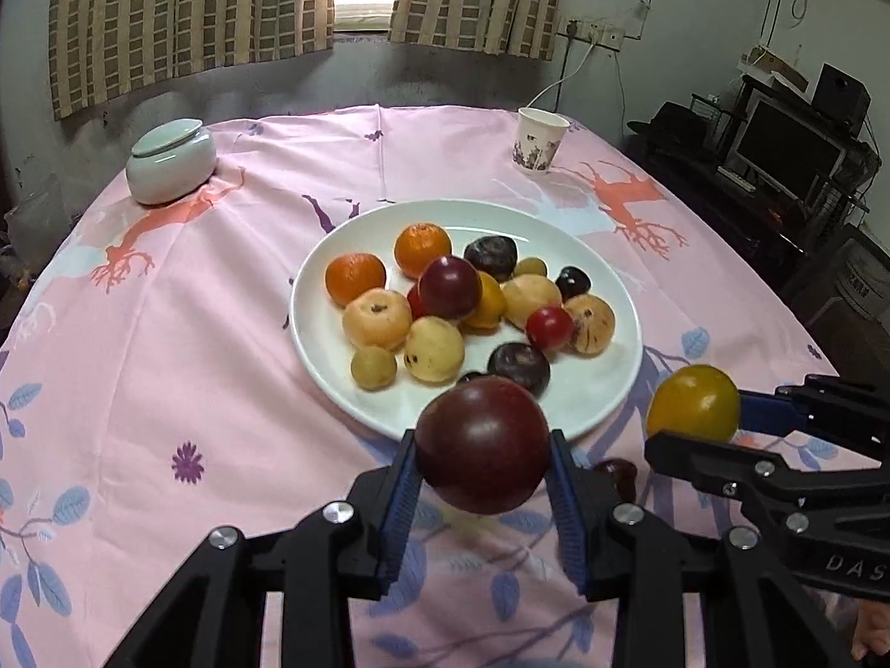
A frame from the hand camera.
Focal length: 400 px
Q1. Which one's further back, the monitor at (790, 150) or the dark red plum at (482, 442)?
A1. the monitor

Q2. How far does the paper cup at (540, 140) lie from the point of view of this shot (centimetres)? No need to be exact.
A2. 47 centimetres

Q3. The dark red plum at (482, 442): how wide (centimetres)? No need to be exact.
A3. 4 centimetres

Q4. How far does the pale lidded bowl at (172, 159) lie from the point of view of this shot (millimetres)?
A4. 336 millimetres

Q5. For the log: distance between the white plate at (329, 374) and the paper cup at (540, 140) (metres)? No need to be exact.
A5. 0.41 metres

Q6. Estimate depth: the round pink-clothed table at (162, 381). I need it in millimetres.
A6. 214 millimetres

